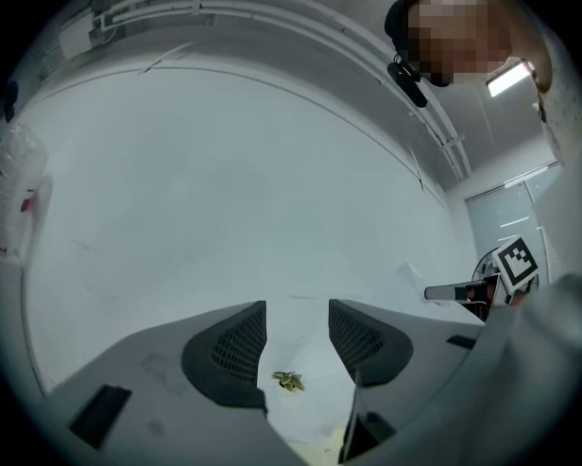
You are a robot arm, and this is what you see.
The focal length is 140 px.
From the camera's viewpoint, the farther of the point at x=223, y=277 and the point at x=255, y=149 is the point at x=255, y=149.
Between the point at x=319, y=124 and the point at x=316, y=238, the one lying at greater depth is the point at x=319, y=124.
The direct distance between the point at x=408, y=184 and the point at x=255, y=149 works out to 120.1 cm.
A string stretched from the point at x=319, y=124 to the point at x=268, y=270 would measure 79.2 cm.
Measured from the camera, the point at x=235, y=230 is 39.5 cm away.
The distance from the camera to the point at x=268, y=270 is 40.3 cm.
